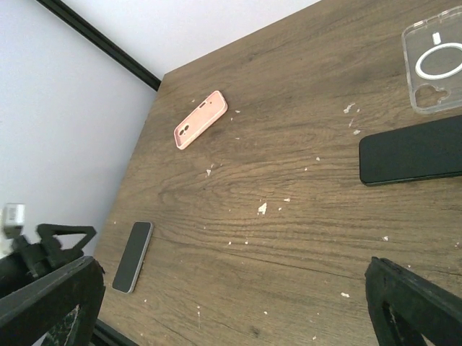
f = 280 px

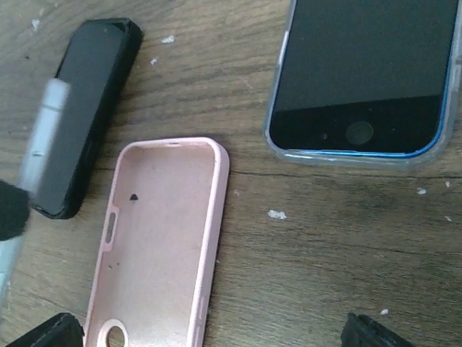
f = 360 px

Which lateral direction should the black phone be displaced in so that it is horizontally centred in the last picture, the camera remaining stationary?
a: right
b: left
a: right
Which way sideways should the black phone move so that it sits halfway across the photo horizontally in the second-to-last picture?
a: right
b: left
b: left
